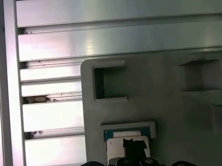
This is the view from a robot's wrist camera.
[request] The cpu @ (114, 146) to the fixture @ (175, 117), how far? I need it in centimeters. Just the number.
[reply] 7.4
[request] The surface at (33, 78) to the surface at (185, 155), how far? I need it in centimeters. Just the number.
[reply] 19.0
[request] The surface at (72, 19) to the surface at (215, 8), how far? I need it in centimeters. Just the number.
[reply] 16.8
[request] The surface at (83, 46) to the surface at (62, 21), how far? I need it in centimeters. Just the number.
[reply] 3.8
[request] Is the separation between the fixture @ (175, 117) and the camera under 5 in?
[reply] No
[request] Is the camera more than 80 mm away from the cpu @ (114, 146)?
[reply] Yes
